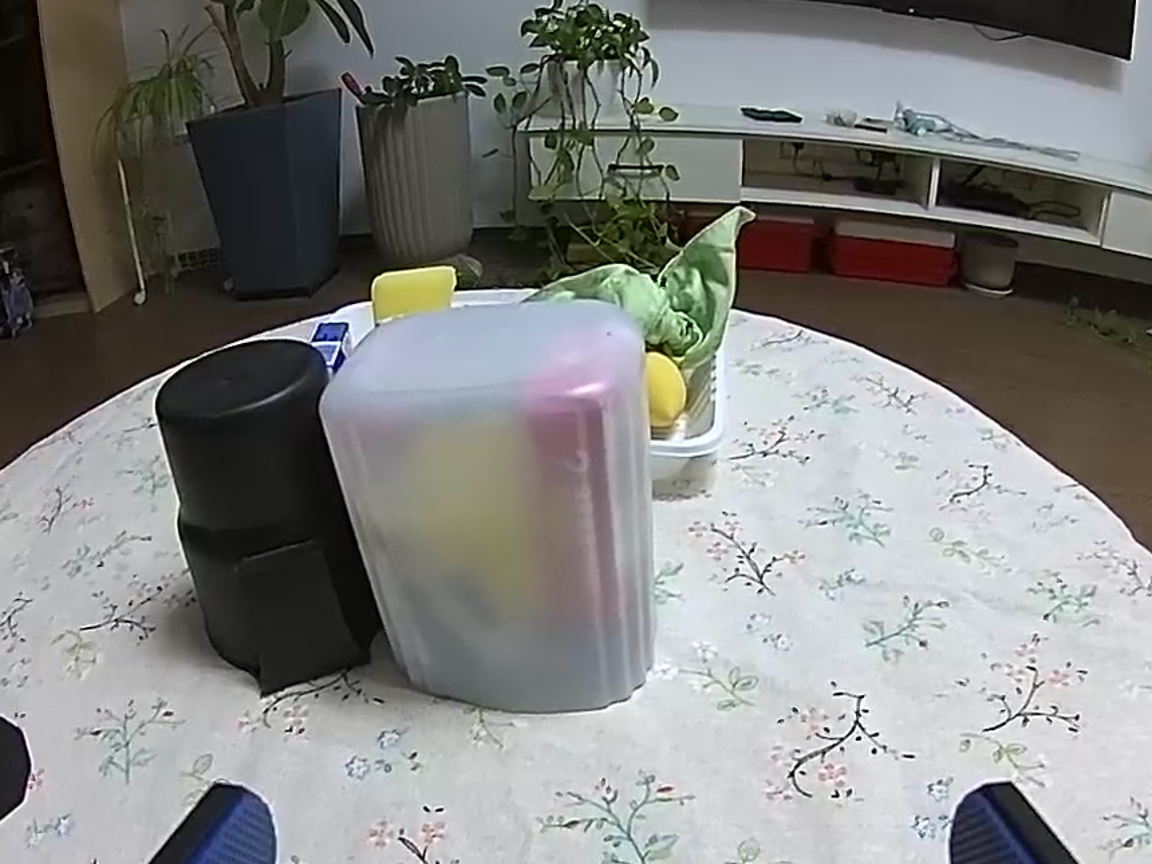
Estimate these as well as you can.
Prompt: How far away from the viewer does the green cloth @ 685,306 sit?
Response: ~45.2 cm

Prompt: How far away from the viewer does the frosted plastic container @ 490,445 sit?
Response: ~24.1 cm

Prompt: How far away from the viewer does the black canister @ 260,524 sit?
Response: ~27.9 cm

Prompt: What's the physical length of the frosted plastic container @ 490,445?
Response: ~14.5 cm

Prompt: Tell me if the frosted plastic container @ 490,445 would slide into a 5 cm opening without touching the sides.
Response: no

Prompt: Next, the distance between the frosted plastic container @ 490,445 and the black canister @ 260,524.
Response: ~10.1 cm

